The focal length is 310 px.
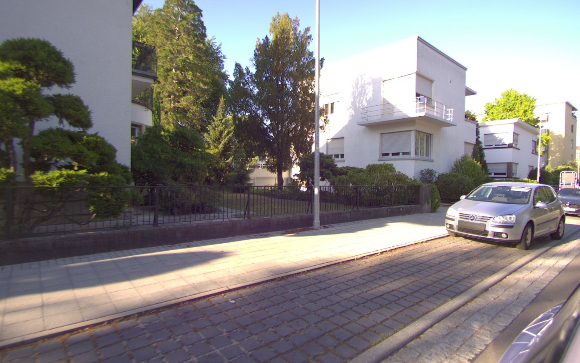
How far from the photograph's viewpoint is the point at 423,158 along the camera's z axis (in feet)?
61.7

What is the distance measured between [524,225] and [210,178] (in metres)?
20.3

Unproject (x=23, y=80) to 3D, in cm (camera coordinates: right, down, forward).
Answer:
(-486, -176, 551)

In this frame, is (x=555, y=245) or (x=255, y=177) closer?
(x=555, y=245)

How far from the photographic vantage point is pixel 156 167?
9.57 m

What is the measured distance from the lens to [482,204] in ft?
24.5

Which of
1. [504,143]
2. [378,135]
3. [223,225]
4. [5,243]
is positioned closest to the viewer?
[5,243]

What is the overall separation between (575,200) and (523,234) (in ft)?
37.0

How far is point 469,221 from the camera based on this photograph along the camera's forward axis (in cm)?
728

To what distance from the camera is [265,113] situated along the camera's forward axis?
52.9 ft

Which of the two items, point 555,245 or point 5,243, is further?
point 555,245

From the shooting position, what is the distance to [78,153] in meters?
5.24

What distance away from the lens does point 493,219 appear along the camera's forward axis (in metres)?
7.00

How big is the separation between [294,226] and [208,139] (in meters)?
18.5

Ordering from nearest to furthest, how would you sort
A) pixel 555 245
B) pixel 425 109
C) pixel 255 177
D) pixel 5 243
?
pixel 5 243 → pixel 555 245 → pixel 425 109 → pixel 255 177

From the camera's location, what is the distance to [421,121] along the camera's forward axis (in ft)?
61.6

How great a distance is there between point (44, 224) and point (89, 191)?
9.58 feet

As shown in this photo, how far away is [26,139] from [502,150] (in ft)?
127

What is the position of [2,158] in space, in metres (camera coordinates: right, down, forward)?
(-6.11, -0.47, 6.42)

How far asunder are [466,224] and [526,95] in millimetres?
50163

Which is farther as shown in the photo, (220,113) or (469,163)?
(220,113)

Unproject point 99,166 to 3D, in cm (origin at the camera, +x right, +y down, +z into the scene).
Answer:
(-385, -29, 615)

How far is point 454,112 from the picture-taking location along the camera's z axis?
71.3 feet
